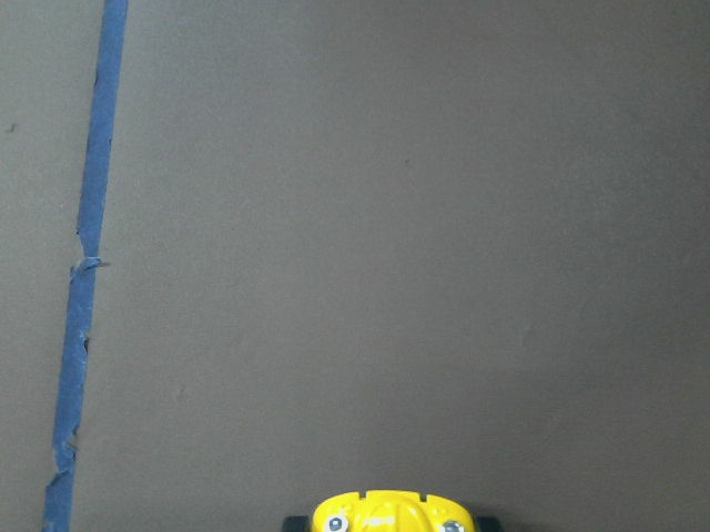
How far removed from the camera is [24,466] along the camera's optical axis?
187 mm

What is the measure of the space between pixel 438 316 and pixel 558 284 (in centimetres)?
4.4

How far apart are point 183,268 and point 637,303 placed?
0.539ft

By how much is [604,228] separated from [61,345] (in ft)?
0.670

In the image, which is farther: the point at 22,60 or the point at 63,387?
the point at 22,60

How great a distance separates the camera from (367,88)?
0.201 m

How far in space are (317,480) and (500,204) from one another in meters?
0.118

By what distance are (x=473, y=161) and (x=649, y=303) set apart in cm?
7.9

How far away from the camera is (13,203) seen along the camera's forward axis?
0.674 feet

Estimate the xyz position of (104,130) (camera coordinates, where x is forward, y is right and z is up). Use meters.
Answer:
(0.208, -0.101, 0.056)

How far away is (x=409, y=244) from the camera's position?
190 mm

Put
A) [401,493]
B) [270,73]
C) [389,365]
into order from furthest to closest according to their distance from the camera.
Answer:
[270,73]
[389,365]
[401,493]

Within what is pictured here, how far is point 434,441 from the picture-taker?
17.7 centimetres

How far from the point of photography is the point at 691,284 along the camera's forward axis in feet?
0.587

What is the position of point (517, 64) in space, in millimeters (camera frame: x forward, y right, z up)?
(198, 62, 79)

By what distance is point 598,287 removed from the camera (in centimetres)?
18.1

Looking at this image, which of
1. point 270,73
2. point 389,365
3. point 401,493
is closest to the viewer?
point 401,493

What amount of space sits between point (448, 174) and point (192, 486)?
145 mm

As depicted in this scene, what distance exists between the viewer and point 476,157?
0.193 meters

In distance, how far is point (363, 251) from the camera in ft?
0.625

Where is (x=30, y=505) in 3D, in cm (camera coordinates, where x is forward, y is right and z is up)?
(18.5, -11.7, -8.5)

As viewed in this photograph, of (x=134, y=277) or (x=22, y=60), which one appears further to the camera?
(x=22, y=60)
